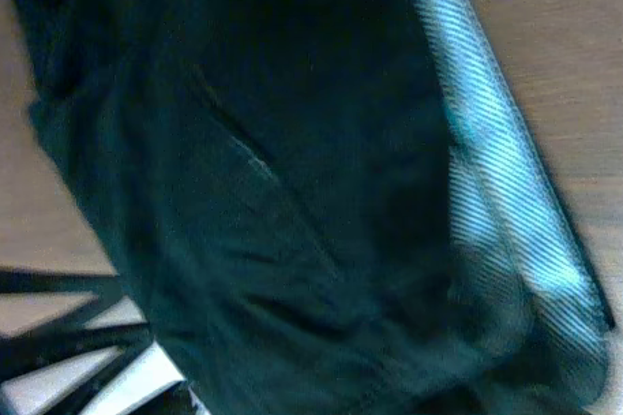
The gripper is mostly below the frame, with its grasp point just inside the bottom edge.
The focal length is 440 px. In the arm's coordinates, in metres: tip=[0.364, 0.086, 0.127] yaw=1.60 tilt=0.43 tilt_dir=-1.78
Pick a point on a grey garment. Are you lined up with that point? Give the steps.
Grey garment: at (518, 249)
Spot straight below the gripper: (468, 241)
Error right in the image ~ 0.022 m
Error up in the image ~ 0.000 m
Image right, in the arm's axes = (cos(yaw), sin(yaw)) = (cos(1.60), sin(1.60)) = (-0.029, 1.000)
Image up, in the arm's axes = (-sin(yaw), cos(yaw)) = (-1.000, -0.029)
Move = error right * image right + error up * image up = 0.022 * (-0.029, 1.000) + 0.000 * (-1.000, -0.029) = (-0.001, 0.022) m
Goal = tip + move = (0.364, 0.086) + (-0.001, 0.022) = (0.363, 0.108) m
Length of the move = sqrt((-0.001)**2 + 0.022**2) = 0.022 m
Lined up (within 0.02 m)? 0.022 >= 0.02, so no
